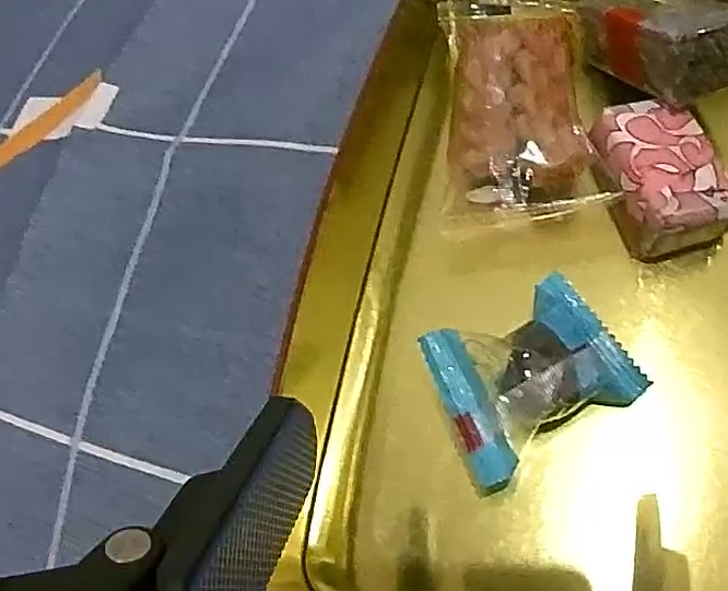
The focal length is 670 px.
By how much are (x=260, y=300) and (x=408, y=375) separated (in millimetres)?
58

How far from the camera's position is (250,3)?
29.9cm

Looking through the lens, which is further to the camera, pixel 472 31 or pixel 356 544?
pixel 472 31

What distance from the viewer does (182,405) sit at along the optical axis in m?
0.220

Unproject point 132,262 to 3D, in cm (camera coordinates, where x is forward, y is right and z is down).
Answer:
(24.8, -8.9, -1.1)

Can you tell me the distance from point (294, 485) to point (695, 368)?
0.448ft

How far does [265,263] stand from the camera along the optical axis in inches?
9.26

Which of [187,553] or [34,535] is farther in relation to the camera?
[34,535]

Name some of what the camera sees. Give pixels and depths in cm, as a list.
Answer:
- blue-wrapped candy [527, 379]: 17.0 cm
- pink patterned packet [669, 177]: 18.5 cm
- blue grid cloth [117, 101]: 28.2 cm

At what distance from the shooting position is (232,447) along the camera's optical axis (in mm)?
210

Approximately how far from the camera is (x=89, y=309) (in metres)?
0.243

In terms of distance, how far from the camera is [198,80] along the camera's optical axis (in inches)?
11.11

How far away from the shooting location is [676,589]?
16.1 cm

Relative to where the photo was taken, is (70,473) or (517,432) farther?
(70,473)

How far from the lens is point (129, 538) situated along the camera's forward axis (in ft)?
0.276

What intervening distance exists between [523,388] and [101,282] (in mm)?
165

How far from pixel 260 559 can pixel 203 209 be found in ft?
0.587

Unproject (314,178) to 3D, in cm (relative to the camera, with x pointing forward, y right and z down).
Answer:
(24.6, -1.9, -4.2)
